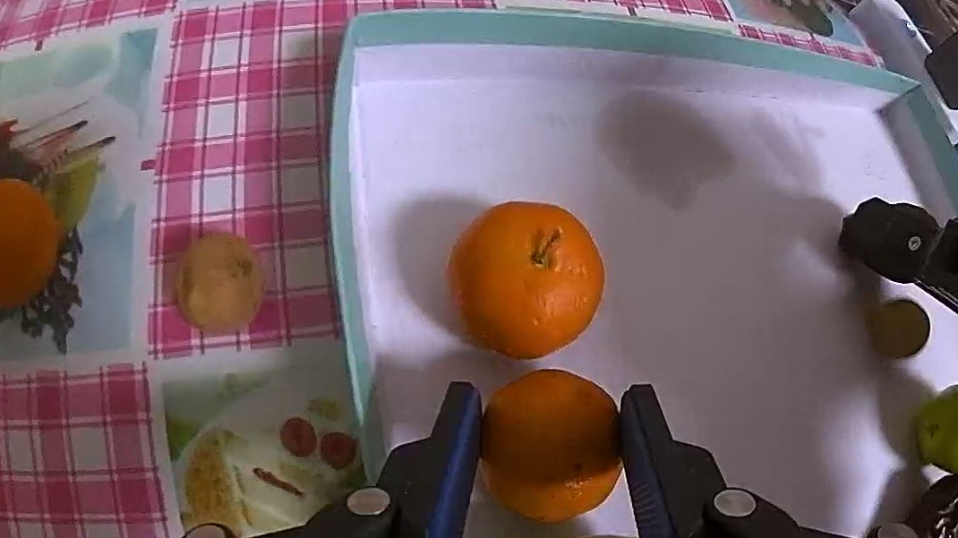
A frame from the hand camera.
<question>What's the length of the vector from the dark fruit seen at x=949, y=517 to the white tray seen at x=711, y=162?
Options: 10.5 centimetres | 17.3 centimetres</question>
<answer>17.3 centimetres</answer>
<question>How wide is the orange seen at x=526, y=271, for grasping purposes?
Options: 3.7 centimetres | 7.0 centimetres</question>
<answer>3.7 centimetres</answer>
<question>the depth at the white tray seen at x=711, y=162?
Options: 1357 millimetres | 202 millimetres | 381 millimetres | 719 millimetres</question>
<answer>202 millimetres</answer>
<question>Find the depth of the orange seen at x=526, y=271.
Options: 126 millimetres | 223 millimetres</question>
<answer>126 millimetres</answer>
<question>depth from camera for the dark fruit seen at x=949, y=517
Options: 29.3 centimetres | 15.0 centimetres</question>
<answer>15.0 centimetres</answer>
